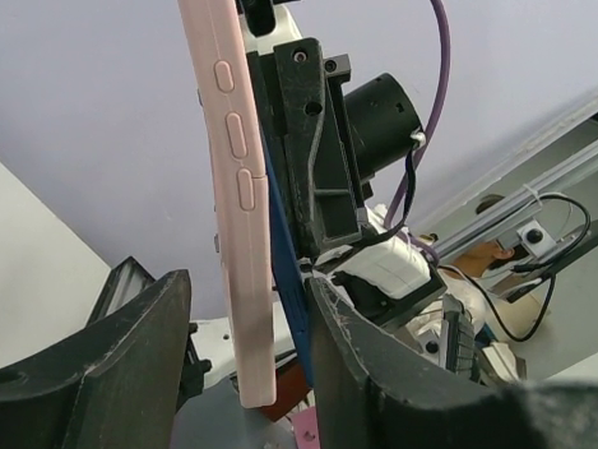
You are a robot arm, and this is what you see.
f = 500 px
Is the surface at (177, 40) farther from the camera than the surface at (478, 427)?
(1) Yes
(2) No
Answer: 1
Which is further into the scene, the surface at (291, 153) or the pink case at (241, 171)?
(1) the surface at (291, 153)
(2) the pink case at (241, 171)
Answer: 1
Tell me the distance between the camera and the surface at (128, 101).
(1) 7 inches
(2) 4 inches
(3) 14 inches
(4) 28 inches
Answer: 4
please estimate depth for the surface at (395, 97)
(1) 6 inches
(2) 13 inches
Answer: 2
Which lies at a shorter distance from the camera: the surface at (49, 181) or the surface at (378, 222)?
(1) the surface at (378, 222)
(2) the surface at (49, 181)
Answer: 1
